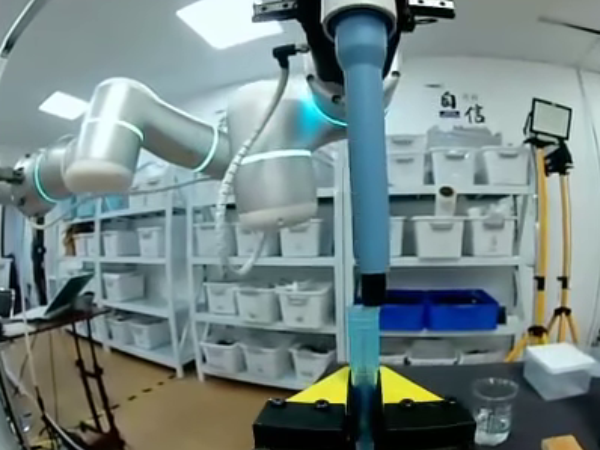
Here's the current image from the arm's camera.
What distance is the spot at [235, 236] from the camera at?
The camera is 2.27 m from the spot at [235, 236].
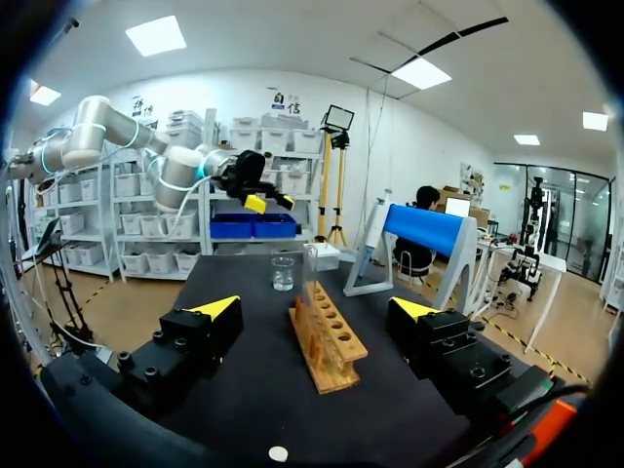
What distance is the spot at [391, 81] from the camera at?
The camera is 2.17 m from the spot at [391, 81].
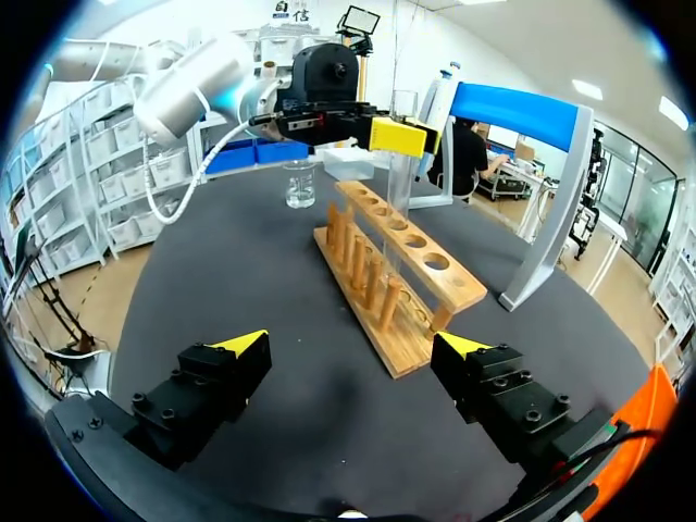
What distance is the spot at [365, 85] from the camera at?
The camera is 1.96 m from the spot at [365, 85].
